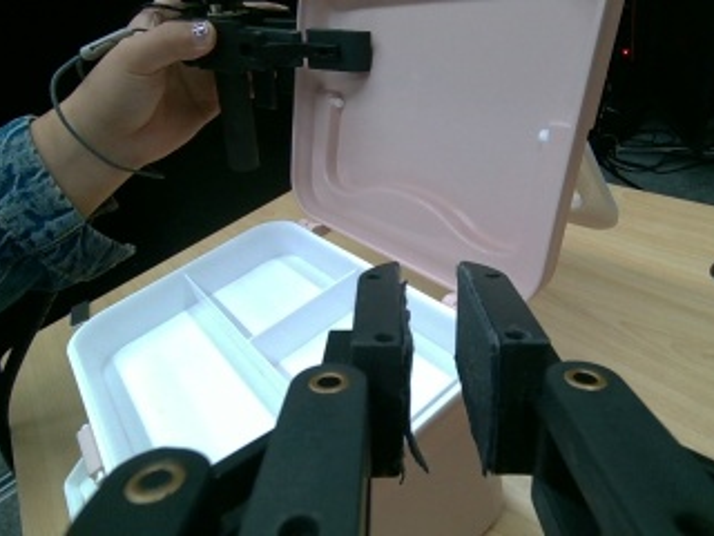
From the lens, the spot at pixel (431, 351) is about 0.242m away.
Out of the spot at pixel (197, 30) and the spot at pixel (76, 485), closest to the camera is the spot at pixel (76, 485).
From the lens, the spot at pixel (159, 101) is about 0.338m away.
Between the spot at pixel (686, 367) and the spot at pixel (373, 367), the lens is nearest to the spot at pixel (373, 367).
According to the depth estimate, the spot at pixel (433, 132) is 0.281m from the camera.
